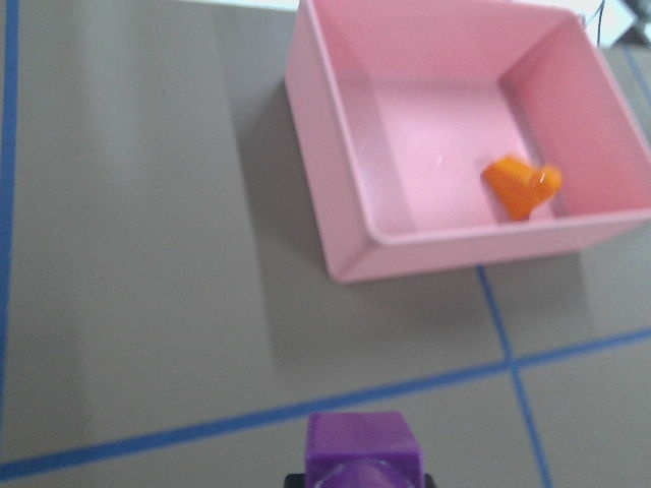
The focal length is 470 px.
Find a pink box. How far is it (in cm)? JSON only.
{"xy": [412, 92], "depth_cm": 47.8}
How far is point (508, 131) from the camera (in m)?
0.493
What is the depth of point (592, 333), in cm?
43.5
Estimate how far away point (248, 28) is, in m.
0.456
